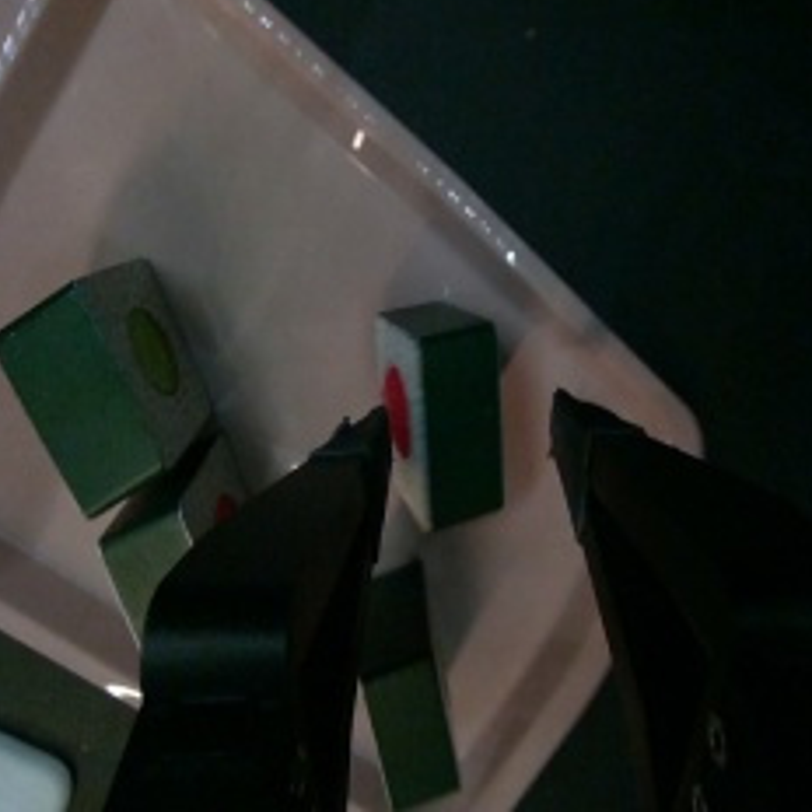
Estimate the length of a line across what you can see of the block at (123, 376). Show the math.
Physical size ≈ 3.8 cm
Edge pixels: (37, 424), (184, 343)
Size in pixels = sqrt((184 - 37)^2 + (424 - 343)^2) = 168 px
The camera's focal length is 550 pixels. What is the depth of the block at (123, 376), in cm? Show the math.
Depth = focal length * physical size / size in pixels = 550 * 3.8 / 168 = 12.4 cm
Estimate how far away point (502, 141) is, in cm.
15.5
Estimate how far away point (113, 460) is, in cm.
11.9
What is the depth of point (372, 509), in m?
0.13
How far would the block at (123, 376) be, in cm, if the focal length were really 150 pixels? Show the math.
Depth = focal length * physical size / size in pixels = 150 * 3.8 / 168 = 3.4 cm
